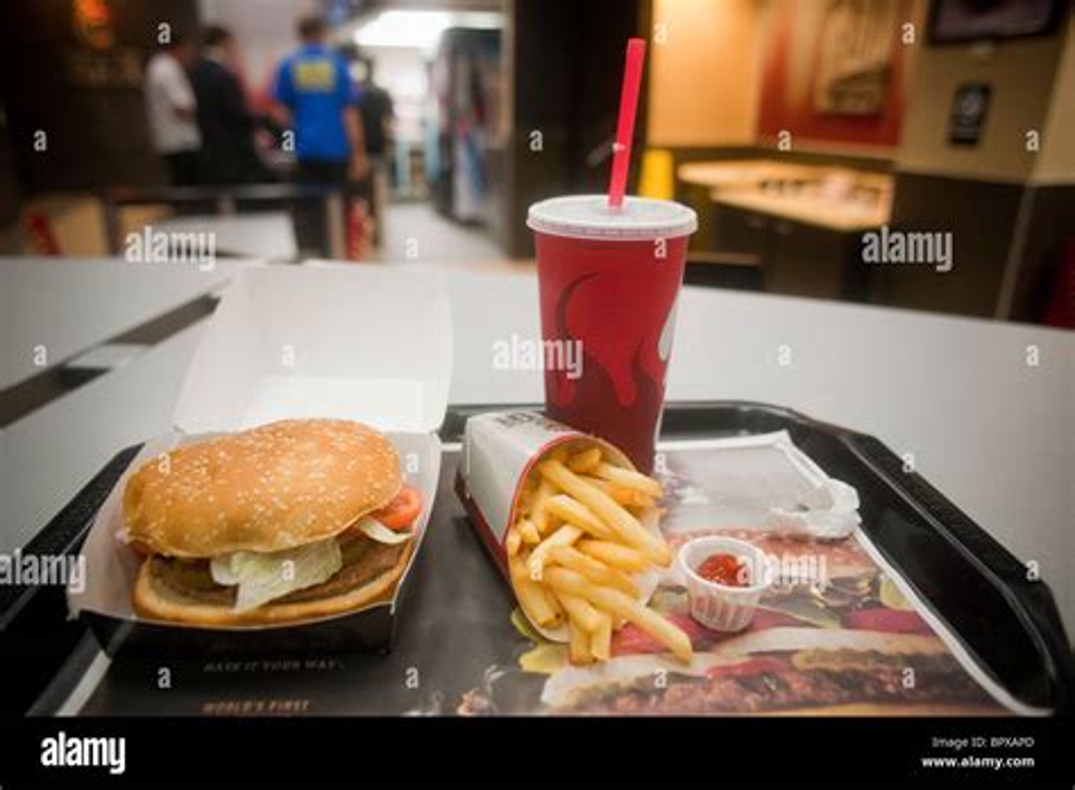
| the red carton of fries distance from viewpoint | 37 centimetres |
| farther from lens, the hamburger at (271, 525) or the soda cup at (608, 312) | the soda cup |
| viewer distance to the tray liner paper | 33 centimetres |
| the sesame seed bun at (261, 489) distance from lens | 36 centimetres |
